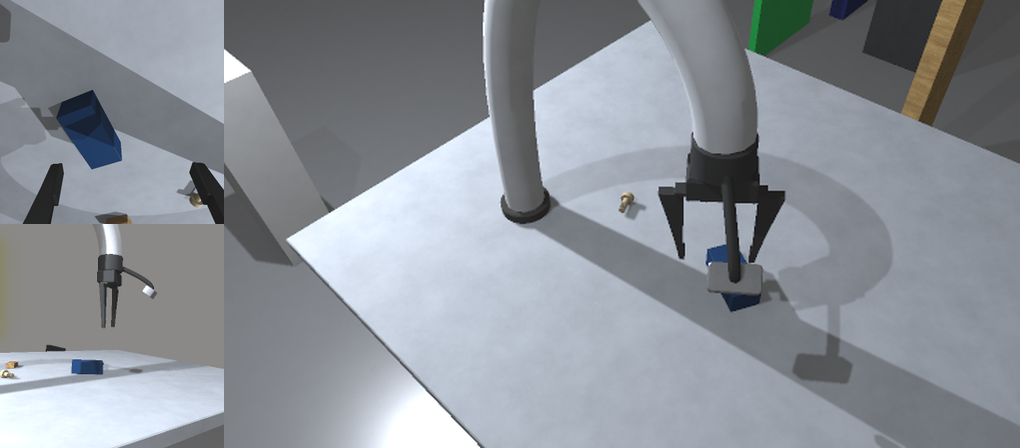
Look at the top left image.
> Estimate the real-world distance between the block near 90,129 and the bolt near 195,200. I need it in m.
0.262
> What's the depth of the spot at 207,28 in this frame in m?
0.244
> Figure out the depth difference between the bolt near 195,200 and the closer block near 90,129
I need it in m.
0.126
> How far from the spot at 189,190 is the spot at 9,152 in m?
0.331
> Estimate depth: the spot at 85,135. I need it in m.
0.276
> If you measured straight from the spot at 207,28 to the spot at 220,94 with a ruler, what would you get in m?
0.092
